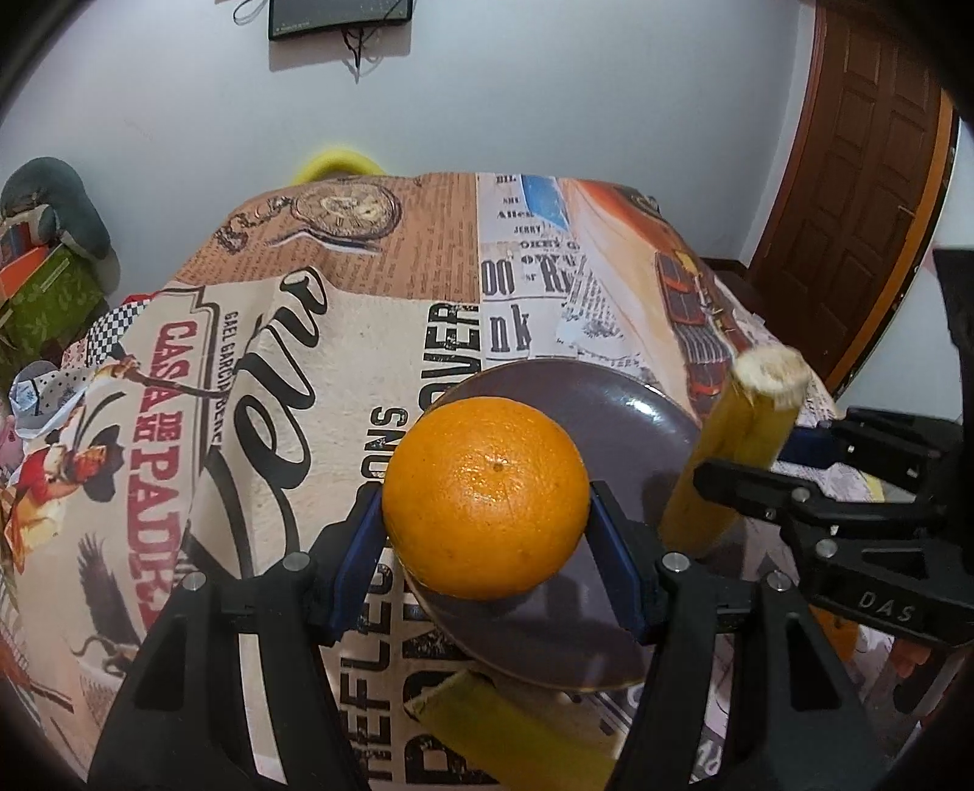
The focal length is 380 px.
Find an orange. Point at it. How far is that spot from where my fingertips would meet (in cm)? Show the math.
Where the fingertips would meet: at (487, 489), depth ≈ 13.1 cm
Orange: at (485, 490), depth ≈ 9.3 cm
Ahead = object depth - fingertip depth = 9.3 - 13.1 = -3.8 cm
Right of the fingertips ≈ 0.0 cm
Down from the fingertips ≈ -1.0 cm
Total distance = sqrt(ahead^2 + right^2 + down^2) = sqrt((-3.8)^2 + 0.0^2 + (-1.0)^2) = 3.9 cm
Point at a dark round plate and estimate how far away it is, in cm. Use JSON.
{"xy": [556, 635], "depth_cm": 13.8}
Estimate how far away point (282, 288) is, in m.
0.254
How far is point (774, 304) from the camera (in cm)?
158.1
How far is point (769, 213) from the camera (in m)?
1.430
